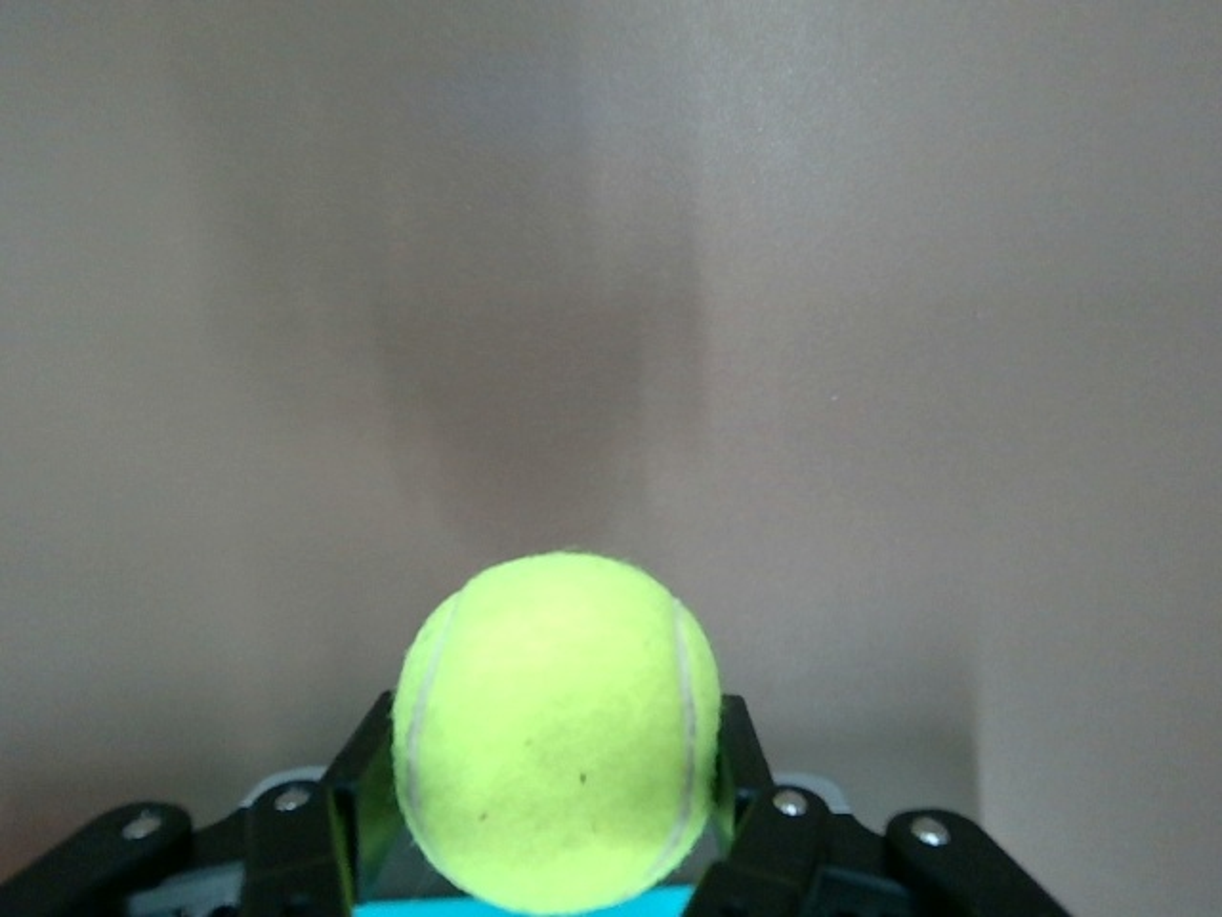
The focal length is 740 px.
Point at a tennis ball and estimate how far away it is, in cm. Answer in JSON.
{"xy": [558, 698], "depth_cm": 12.2}
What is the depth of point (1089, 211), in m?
0.21
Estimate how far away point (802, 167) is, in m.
0.21
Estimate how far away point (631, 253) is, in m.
0.21
